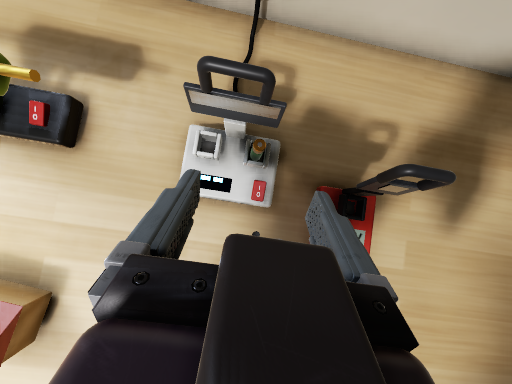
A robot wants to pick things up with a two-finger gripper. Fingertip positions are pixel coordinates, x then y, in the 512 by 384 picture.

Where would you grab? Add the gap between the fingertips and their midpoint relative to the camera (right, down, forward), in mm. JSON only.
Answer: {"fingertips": [[402, 195], [406, 161]], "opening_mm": 31, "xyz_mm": [135, -12, 184]}

